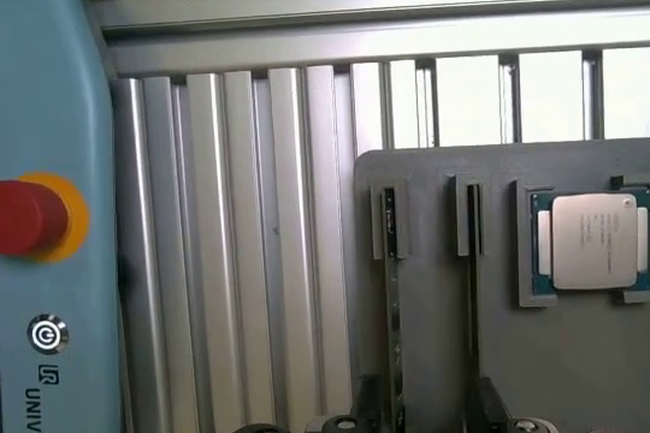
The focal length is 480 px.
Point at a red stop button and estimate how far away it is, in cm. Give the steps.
Position in the image: (33, 213)
Endpoints: (34, 183), (34, 254)
Apparent span = 254 - 183 = 71 px
Actual span ≈ 2.7 cm
Depth = focal length × actual span / apparent span = 480 × 2.7 / 71 = 18.3 cm
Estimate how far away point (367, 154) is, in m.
0.23
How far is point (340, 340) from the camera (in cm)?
24.0
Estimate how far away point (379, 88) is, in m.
0.23
